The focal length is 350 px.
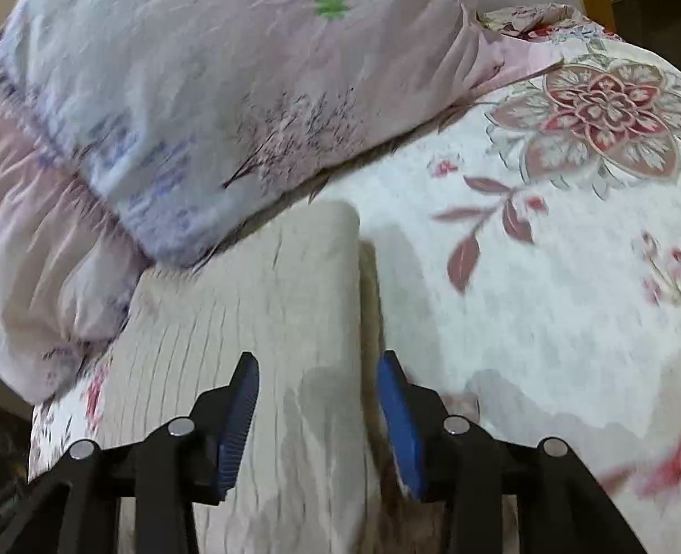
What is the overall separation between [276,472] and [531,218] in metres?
0.184

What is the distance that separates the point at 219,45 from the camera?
194mm

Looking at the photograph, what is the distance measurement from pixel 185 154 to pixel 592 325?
305 millimetres

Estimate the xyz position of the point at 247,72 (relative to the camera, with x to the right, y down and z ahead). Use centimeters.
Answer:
(-6.7, -15.1, 21.4)

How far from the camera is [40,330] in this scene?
0.336m

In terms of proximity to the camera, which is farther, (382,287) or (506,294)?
(382,287)

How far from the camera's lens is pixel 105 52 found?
179 millimetres

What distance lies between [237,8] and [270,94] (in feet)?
0.243

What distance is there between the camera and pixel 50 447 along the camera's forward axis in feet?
1.127

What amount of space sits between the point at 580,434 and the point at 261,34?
299 millimetres

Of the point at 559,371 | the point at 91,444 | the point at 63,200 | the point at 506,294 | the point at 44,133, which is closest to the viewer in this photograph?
the point at 91,444

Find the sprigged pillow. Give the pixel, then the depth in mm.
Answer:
(217, 79), 213 mm

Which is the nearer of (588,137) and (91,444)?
(91,444)

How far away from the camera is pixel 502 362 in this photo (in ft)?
0.480

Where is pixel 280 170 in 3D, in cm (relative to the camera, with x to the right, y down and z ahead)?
(-4.9, -8.9, 27.5)

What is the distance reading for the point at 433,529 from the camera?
11.9 centimetres

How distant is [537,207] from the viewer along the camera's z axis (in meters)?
0.175

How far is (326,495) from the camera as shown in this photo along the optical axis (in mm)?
103
